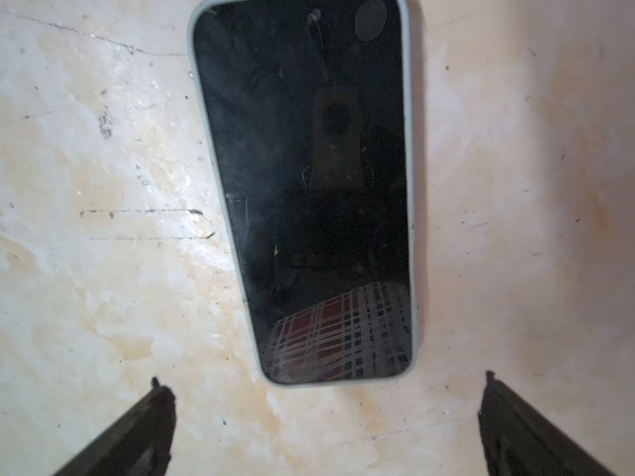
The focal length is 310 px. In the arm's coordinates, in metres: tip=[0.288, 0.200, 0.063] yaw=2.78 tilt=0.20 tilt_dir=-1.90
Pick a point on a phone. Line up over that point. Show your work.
Phone: at (308, 176)
Going straight down, the gripper lands at: (323, 321)
Gap right in the image: about -0.006 m
Gap up in the image: about 0.061 m
Image right, in the arm's axes = (cos(yaw), sin(yaw)) = (cos(2.78), sin(2.78)) = (-0.935, 0.354)
Image up, in the arm's axes = (-sin(yaw), cos(yaw)) = (-0.354, -0.935)
Move = gap right * image right + gap up * image up = -0.006 * (-0.935, 0.354) + 0.061 * (-0.354, -0.935) = (-0.016, -0.059) m
Goal = tip + move = (0.288, 0.200) + (-0.016, -0.059) = (0.272, 0.141) m
Distance to move = sqrt((-0.016)^2 + (-0.059)^2) = 0.061 m
Lined up already (within 0.02 m)? 0.061 >= 0.02, so no
